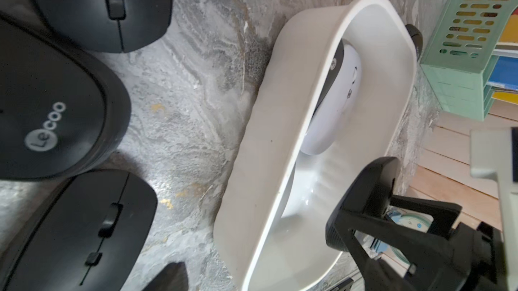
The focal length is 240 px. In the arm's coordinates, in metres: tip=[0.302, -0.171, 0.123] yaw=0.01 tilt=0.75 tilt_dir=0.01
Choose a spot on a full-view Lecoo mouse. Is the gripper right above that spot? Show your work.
Full-view Lecoo mouse: at (62, 269)
Where the gripper would land: (167, 155)
Gap right in the image ≈ -0.066 m
Gap up in the image ≈ -0.022 m
Image right, in the arm's axes = (cos(yaw), sin(yaw)) = (cos(0.01), sin(0.01)) = (1.000, 0.010)
Image up, in the arm's axes = (-sin(yaw), cos(yaw)) = (-0.010, 1.000)
Move = gap right * image right + gap up * image up = -0.066 * (1.000, 0.010) + (-0.022) * (-0.010, 1.000) = (-0.066, -0.023) m
Goal = tip + move = (0.302, -0.171) + (-0.066, -0.023) = (0.236, -0.194) m
Length of the move = sqrt((-0.066)^2 + (-0.023)^2) = 0.070 m
Lined up (within 0.02 m)? 0.070 >= 0.02, so no
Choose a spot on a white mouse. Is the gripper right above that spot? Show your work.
White mouse: at (340, 87)
Where the gripper would land: (167, 155)
Gap right in the image ≈ 0.156 m
Gap up in the image ≈ 0.019 m
Image right, in the arm's axes = (cos(yaw), sin(yaw)) = (cos(0.01), sin(0.01)) = (1.000, 0.010)
Image up, in the arm's axes = (-sin(yaw), cos(yaw)) = (-0.010, 1.000)
Move = gap right * image right + gap up * image up = 0.156 * (1.000, 0.010) + 0.019 * (-0.010, 1.000) = (0.156, 0.021) m
Goal = tip + move = (0.302, -0.171) + (0.156, 0.021) = (0.458, -0.150) m
Length of the move = sqrt(0.156^2 + 0.021^2) = 0.157 m
Lined up (within 0.02 m)? 0.157 >= 0.02, so no
